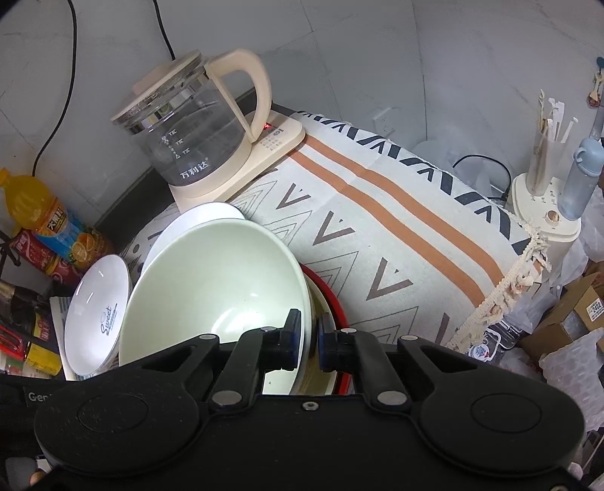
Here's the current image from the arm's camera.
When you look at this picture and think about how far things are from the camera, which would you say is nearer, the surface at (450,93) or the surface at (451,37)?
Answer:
the surface at (451,37)
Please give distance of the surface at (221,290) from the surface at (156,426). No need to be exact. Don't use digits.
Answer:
one hundred sixty-two millimetres
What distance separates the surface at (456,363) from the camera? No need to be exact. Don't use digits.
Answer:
seventy millimetres
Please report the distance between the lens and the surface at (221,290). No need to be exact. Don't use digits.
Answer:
two hundred millimetres
